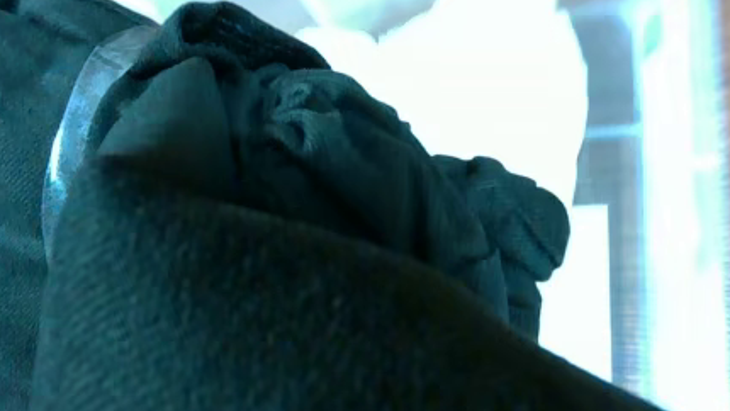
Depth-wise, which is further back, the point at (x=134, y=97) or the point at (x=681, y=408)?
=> The point at (x=681, y=408).
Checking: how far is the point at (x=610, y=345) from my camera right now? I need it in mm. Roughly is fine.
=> 274mm.
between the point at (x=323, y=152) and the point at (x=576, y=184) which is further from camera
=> The point at (x=576, y=184).
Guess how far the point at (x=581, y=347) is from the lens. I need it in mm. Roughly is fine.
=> 280mm.
